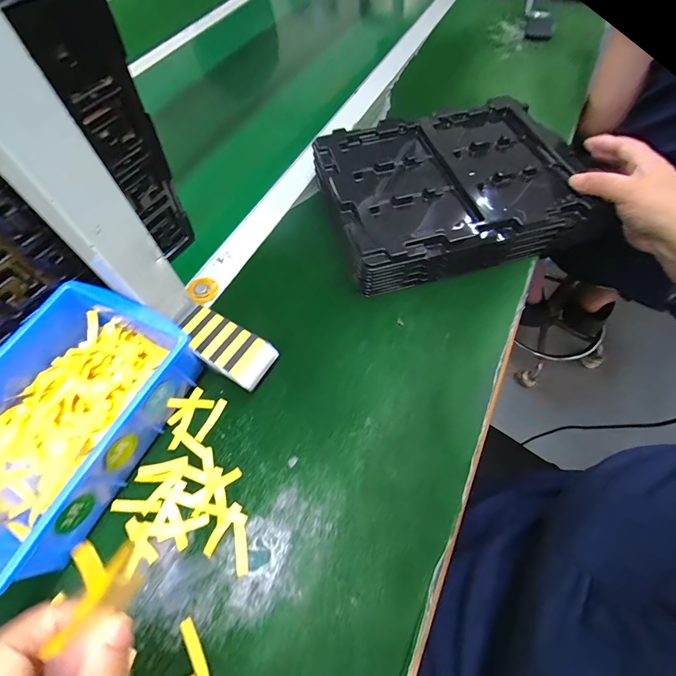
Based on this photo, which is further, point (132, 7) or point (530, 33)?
point (132, 7)

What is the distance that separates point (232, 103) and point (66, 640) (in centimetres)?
177.4

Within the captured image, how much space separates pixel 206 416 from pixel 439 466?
0.671 feet

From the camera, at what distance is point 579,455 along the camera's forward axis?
843mm

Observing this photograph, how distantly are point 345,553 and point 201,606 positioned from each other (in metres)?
0.11

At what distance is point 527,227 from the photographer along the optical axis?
34.2 cm

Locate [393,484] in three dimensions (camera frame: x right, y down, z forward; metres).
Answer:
(0.044, 0.117, 0.275)

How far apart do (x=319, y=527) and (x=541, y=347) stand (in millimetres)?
1001

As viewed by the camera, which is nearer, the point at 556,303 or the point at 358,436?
the point at 358,436

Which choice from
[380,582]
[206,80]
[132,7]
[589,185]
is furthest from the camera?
[206,80]

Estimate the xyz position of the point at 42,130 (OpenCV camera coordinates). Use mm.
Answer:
(-160, -112, 187)

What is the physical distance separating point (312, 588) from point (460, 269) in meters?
0.31

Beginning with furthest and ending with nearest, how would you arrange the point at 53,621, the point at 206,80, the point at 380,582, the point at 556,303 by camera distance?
the point at 206,80 > the point at 556,303 > the point at 380,582 > the point at 53,621

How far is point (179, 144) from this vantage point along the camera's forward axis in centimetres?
161.9

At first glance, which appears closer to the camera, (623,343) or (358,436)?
(358,436)

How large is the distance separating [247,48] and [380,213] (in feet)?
4.54

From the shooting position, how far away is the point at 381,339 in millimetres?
339

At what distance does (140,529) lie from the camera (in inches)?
10.33

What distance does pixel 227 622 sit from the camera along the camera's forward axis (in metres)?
0.24

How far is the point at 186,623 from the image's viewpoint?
0.23 m

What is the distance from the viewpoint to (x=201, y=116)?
1.51m

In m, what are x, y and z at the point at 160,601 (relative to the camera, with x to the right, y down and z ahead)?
(-0.127, 0.188, 0.244)

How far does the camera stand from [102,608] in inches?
6.53
